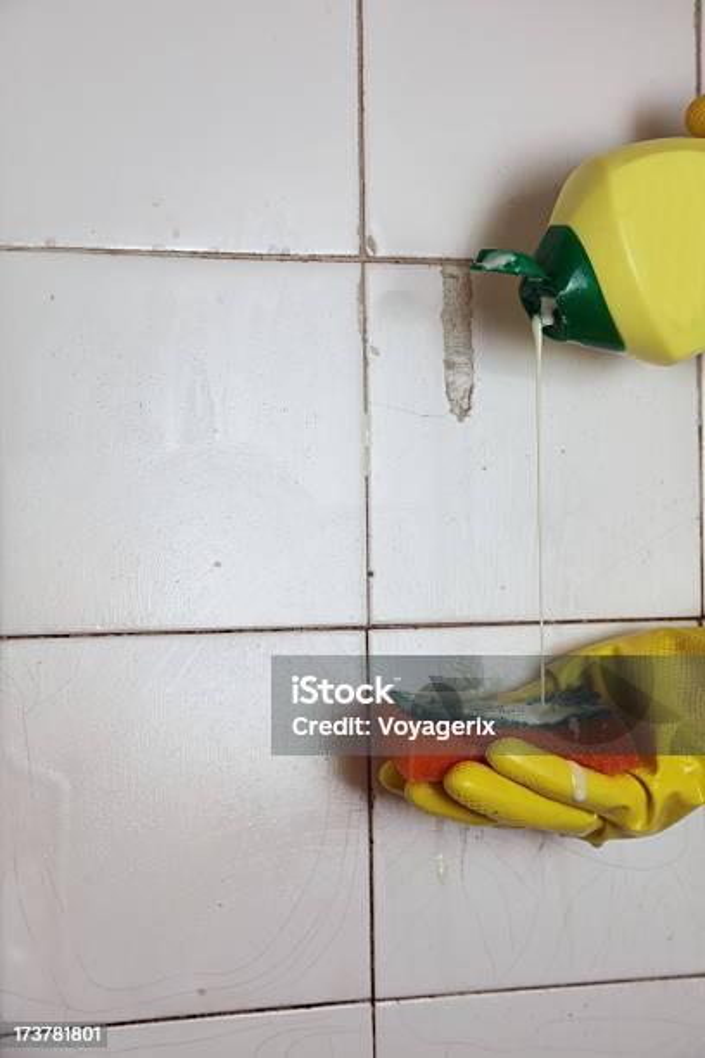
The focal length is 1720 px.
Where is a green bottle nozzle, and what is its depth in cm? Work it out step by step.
Position in the image: (558, 287)
Edges: (482, 249), (622, 348)
Span in pixels = sqrt((622 - 482)**2 + (348 - 249)**2) = 171 px
Real span ~ 6.3 cm
Depth = focal length * real span / span in pixels = 1720 * 6.3 / 171 = 63.4 cm
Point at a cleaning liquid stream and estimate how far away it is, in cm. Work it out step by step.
Position in the image: (538, 490)
Edges: (538, 313), (545, 704)
Span in pixels = sqrt((545 - 538)**2 + (704 - 313)**2) = 391 px
Real span ~ 15.0 cm
Depth = focal length * real span / span in pixels = 1720 * 15.0 / 391 = 66.0 cm
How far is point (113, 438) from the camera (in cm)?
66.8
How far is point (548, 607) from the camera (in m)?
0.70
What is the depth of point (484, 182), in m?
0.69
